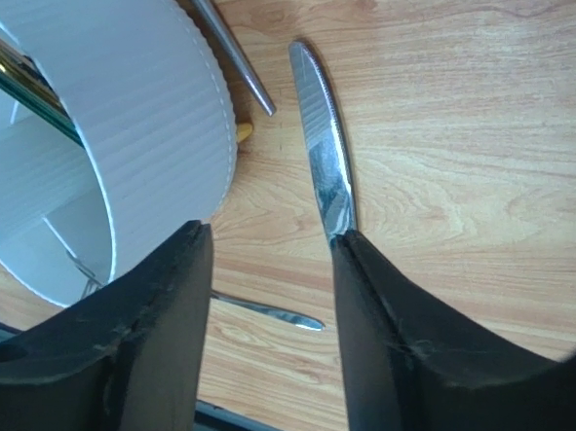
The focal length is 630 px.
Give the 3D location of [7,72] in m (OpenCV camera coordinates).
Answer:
(-0.095, -0.049, 0.207)

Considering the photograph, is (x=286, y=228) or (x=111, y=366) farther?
(x=286, y=228)

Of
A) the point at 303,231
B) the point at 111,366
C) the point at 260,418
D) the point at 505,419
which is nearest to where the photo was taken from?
the point at 505,419

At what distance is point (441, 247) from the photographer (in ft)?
0.889

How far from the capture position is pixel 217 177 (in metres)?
0.273

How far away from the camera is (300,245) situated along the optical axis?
0.326 metres

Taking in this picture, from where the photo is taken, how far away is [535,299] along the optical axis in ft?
0.835

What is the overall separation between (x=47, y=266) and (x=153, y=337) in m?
0.235

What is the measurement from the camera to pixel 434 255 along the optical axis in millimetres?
275

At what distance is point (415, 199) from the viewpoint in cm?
26.7

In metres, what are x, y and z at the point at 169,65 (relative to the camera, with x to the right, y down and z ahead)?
(-0.048, -0.060, 0.246)

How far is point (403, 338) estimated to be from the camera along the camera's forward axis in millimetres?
83

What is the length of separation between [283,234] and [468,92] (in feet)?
0.439

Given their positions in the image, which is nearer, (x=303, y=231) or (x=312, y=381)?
(x=303, y=231)

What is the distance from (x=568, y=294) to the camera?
24.4cm

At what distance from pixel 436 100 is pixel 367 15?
0.042 metres

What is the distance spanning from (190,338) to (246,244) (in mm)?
232

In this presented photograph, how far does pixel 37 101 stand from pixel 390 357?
18.8 cm

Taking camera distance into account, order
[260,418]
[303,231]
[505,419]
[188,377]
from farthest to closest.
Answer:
[260,418]
[303,231]
[188,377]
[505,419]

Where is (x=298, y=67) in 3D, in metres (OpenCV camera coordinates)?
(0.004, -0.063, 0.265)

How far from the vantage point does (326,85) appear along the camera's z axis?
0.263 metres

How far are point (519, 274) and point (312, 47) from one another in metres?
0.125

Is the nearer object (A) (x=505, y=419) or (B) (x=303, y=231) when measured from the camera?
(A) (x=505, y=419)
